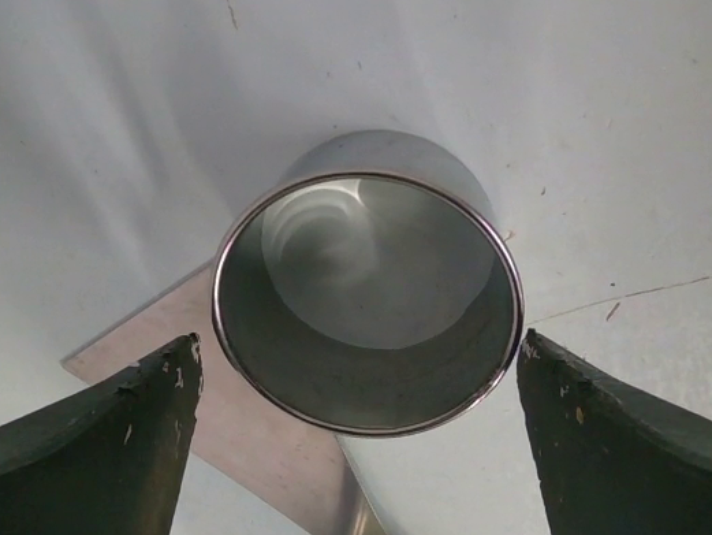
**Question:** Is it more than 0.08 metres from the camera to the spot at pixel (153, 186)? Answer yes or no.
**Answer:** yes

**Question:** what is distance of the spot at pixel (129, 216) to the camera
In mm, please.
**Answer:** 168

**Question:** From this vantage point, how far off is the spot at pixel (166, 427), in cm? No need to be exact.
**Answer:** 12

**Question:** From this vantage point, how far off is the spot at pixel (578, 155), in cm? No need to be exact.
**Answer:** 14

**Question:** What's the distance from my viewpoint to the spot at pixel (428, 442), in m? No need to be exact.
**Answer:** 0.20

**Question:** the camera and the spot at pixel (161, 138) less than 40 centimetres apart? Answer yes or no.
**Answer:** yes

